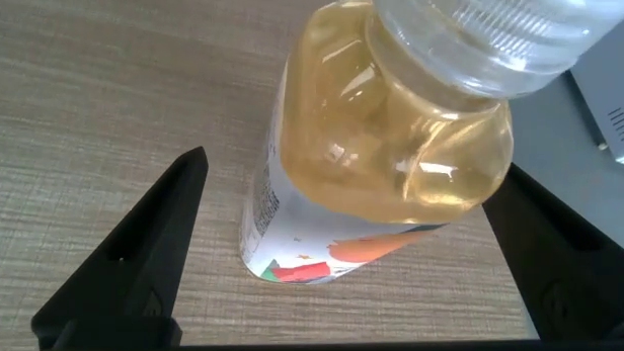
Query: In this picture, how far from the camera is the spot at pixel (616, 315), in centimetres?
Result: 6.3 cm
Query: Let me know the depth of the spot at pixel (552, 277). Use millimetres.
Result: 78 mm
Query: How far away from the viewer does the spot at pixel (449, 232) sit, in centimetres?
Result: 24.0 cm
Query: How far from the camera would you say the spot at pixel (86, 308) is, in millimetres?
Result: 63 mm
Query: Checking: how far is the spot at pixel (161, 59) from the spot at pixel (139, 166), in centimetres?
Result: 8.3 cm
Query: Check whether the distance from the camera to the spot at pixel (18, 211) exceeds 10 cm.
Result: Yes
